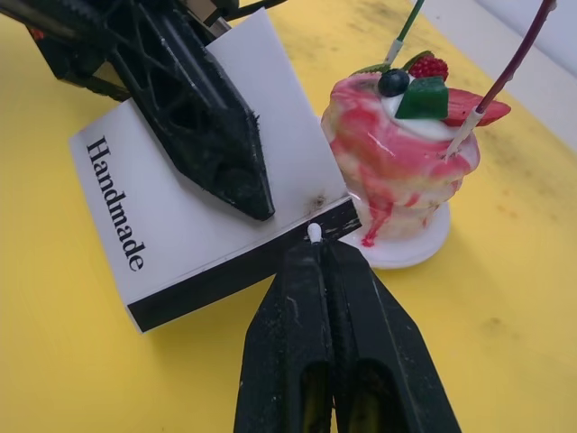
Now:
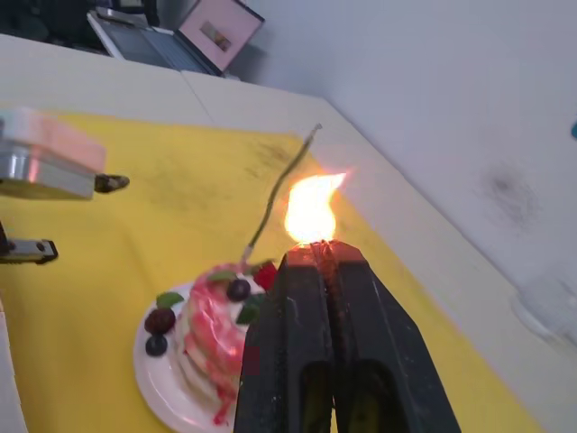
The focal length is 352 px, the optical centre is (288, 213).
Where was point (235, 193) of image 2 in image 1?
[342, 45]
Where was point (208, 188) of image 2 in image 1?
[312, 39]
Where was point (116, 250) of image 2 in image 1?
hidden
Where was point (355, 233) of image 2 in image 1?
[480, 91]
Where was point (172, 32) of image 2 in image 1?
out of view
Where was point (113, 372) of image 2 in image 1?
hidden
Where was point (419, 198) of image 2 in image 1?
[549, 64]
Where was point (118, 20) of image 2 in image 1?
out of view
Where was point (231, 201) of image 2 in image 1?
[338, 53]
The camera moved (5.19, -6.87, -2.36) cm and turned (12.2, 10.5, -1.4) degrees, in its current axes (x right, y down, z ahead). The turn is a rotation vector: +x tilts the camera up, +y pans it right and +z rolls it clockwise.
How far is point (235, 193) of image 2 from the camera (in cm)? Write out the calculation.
In image 1: (342, 45)
Lens distortion: small
Without the rotation = (342, 45) rotated by (-12.2, -10.5, 1.4) degrees = (278, 132)
Parallax in y = 132 − 193 = -61 px
Pixels from centre = 132 − 213 = -81 px
Depth = (focal length × move down − pixels from centre × move ahead) / parallax = (352 × (-6.87) − (-81) × (-2.36)) / (-61) = (-2418.24 − 191.16) / (-61) = -2609.4 / (-61) = 42.8 cm
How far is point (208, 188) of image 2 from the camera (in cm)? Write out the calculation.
In image 1: (312, 39)
Lens distortion: small
Without the rotation = (312, 39) rotated by (-12.2, -10.5, 1.4) degrees = (251, 124)
Parallax in y = 124 − 188 = -64 px
Pixels from centre = 124 − 213 = -89 px
Depth = (focal length × move down − pixels from centre × move ahead) / parallax = (352 × (-6.87) − (-89) × (-2.36)) / (-64) = (-2418.24 − 210.04) / (-64) = -2628.28 / (-64) = 41.1 cm
